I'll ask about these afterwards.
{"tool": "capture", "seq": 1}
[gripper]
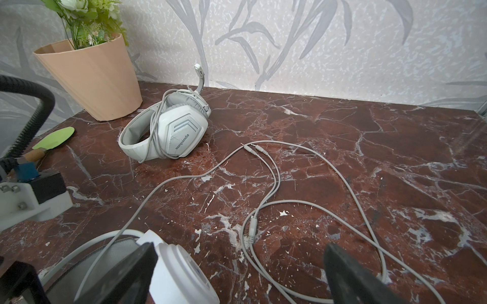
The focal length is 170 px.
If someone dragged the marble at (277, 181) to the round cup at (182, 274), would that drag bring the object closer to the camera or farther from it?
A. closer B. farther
A.
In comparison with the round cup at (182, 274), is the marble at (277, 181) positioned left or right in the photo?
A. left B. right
B.
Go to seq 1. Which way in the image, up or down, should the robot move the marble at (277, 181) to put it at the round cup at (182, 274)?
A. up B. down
B.
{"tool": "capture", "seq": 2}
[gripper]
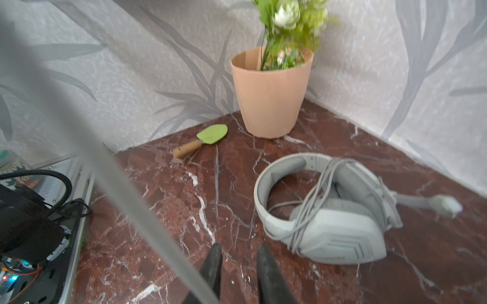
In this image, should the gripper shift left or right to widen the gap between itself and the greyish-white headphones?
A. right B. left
B.
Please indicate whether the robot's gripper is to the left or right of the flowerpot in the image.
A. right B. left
B.
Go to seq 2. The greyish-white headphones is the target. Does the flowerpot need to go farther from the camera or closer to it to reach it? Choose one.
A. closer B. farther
A.
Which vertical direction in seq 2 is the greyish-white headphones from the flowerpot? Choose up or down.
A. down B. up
A.
